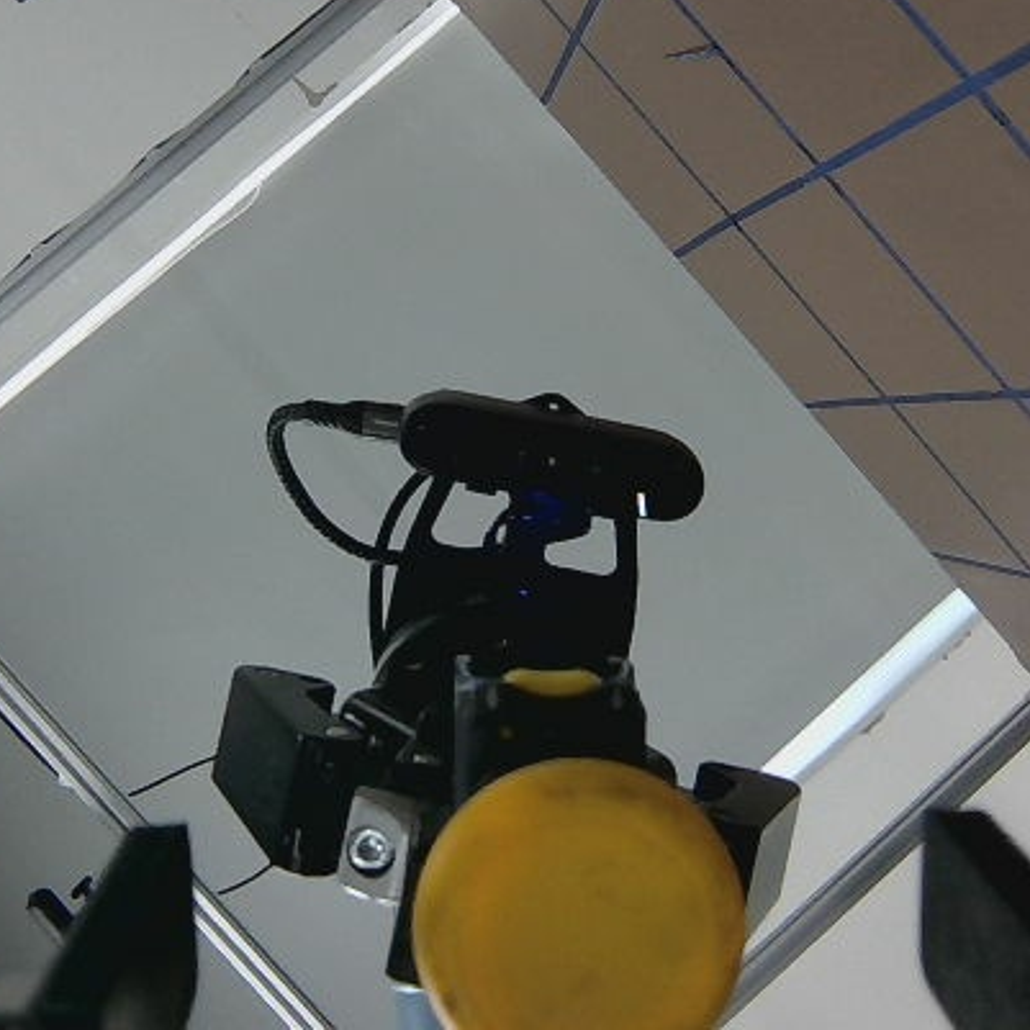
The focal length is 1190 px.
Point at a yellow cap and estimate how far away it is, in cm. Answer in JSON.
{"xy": [579, 895], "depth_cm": 13.5}
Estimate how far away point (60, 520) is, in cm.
258.6
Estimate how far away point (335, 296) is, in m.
2.632
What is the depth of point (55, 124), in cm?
268.2
